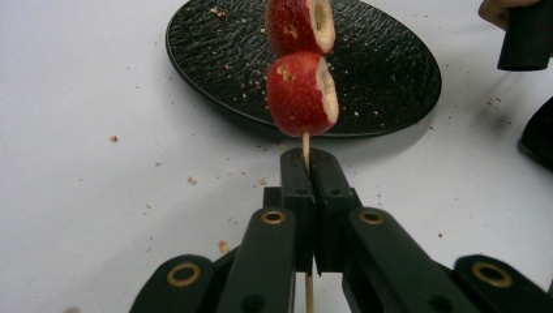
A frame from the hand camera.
### Check if the spot at pixel (22,46) is closer to camera than the spot at pixel (154,118).
A: Yes
B: No
B

### Check if the spot at pixel (14,78) is closer to camera than the spot at pixel (316,181).
A: No
B: Yes
A

### Check if the spot at pixel (429,144) is closer to camera than the spot at pixel (376,224).
A: Yes
B: No
B

